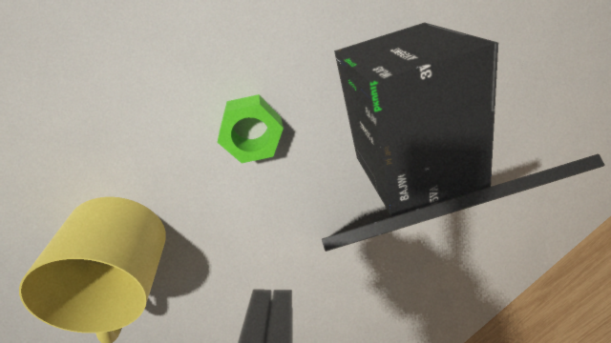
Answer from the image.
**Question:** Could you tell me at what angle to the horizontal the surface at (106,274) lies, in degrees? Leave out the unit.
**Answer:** 90

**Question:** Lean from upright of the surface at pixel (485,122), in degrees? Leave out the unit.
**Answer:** 90

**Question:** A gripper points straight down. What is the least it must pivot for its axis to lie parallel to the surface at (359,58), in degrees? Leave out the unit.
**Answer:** 0

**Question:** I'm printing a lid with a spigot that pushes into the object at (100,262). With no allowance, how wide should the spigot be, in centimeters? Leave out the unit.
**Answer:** 7

